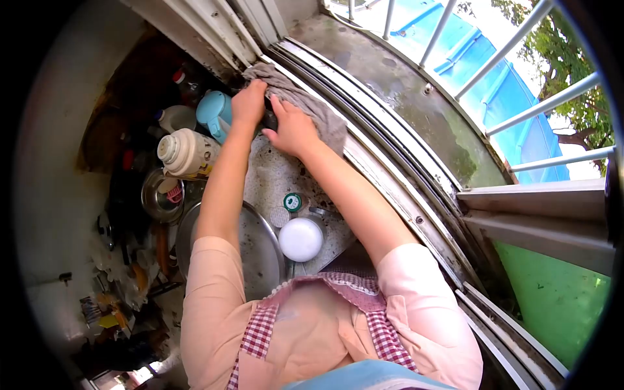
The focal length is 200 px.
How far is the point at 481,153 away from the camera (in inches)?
14.39

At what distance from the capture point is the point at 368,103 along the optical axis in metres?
0.385

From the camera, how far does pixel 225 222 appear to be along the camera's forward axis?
0.278m

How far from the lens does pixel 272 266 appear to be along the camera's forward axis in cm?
56.9

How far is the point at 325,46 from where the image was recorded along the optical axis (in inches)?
16.37

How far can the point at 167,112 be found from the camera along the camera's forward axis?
40.4cm

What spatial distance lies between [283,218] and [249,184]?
19.9 centimetres

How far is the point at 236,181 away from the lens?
0.308 metres

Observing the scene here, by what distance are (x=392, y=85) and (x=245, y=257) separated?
644 mm

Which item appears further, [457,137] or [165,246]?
[165,246]

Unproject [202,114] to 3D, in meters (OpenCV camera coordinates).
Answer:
(-0.315, -0.234, 0.453)

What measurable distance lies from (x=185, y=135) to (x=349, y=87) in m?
0.388

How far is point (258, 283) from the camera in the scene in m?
0.569

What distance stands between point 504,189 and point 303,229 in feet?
1.408

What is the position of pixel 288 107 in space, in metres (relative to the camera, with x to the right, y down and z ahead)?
(-0.055, -0.181, 0.364)

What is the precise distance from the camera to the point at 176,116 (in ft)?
1.459

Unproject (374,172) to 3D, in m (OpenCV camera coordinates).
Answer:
(0.117, -0.053, 0.385)

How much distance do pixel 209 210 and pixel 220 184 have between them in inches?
1.69

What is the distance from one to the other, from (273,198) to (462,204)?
1.762 feet

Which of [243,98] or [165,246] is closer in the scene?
[243,98]
